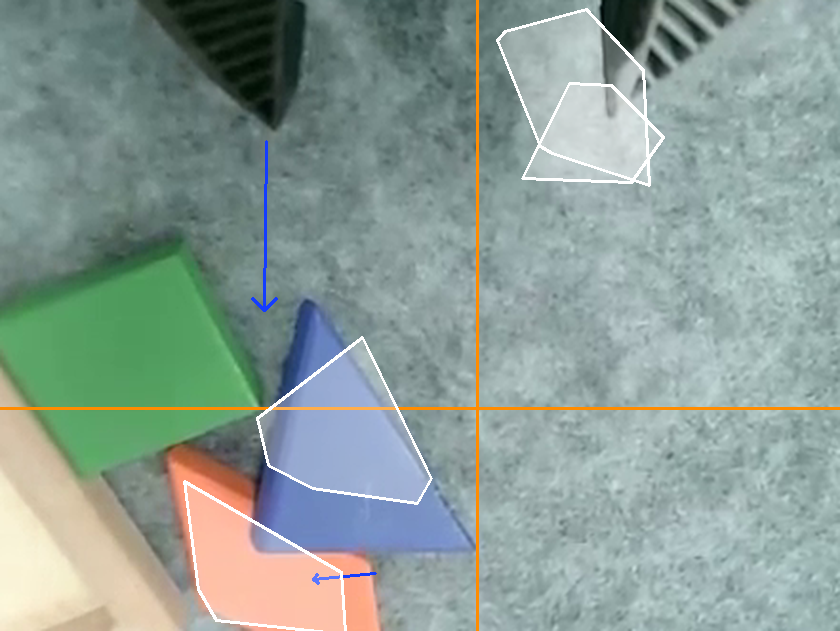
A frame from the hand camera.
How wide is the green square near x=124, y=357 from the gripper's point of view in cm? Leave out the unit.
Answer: 3.7
